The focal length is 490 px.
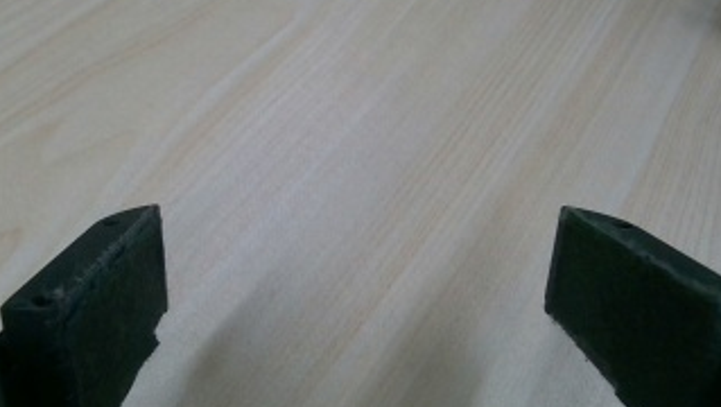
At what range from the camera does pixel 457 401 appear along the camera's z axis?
0.388 ft

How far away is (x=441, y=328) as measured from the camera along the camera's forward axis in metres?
0.126

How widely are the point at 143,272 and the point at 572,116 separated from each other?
142mm

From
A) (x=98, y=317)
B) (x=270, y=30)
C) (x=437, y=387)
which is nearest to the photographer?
(x=98, y=317)

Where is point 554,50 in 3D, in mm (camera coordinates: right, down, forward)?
(69, -55, 182)

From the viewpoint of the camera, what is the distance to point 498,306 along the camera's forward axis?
0.430 ft

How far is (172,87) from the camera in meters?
0.154

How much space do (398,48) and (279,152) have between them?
61 mm

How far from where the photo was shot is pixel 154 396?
110 mm

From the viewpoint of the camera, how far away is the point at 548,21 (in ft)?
0.622

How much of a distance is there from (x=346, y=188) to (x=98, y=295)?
0.085 metres

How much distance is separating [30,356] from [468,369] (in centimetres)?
9.5

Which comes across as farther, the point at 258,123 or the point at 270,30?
the point at 270,30

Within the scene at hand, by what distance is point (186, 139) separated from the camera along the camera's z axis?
145 mm

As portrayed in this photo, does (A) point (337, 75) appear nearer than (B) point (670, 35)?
Yes

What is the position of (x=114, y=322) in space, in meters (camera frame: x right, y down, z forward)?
(-0.038, 0.018, 0.072)

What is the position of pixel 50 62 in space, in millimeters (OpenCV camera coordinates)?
(-104, -47, 154)

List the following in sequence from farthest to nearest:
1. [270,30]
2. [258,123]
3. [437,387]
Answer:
[270,30], [258,123], [437,387]

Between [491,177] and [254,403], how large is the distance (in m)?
0.092

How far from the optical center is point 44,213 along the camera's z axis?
128 millimetres

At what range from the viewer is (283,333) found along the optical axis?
121 mm

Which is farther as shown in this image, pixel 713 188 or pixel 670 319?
pixel 713 188

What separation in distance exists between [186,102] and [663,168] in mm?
150
